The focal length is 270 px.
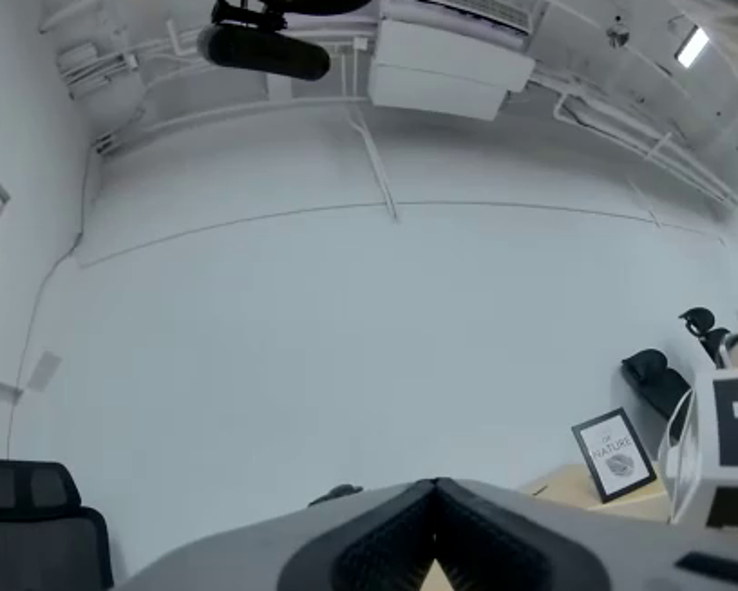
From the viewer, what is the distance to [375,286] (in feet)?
3.493

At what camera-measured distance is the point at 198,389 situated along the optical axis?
83.6 centimetres

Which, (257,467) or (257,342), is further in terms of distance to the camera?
(257,342)

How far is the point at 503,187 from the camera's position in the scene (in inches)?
57.74

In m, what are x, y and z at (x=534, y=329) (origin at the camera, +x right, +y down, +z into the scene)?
(0.688, 0.127, 1.003)

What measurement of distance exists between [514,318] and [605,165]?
2.239 m

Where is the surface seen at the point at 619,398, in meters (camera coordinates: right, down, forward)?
(1.110, 0.425, 0.845)

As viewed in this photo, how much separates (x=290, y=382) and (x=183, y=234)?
2.799 feet

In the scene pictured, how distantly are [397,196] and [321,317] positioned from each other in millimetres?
724

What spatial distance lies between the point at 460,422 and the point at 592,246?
1356mm

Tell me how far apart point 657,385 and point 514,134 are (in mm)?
1994

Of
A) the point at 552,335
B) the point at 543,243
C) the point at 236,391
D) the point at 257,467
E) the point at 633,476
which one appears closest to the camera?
the point at 633,476

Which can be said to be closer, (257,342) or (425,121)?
(257,342)

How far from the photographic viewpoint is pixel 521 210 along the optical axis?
137.6 centimetres

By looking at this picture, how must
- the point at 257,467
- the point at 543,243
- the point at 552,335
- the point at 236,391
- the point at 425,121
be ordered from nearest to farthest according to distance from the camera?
1. the point at 257,467
2. the point at 236,391
3. the point at 552,335
4. the point at 543,243
5. the point at 425,121

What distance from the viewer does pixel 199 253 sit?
110.9 cm

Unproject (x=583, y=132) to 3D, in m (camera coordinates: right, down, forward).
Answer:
(2.070, -1.800, 2.152)

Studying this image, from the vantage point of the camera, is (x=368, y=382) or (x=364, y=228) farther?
(x=364, y=228)

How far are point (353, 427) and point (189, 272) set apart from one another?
0.893m

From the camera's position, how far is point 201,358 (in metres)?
0.890

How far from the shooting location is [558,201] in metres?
1.476

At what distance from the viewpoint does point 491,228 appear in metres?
1.273

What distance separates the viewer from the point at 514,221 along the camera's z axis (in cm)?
132.1
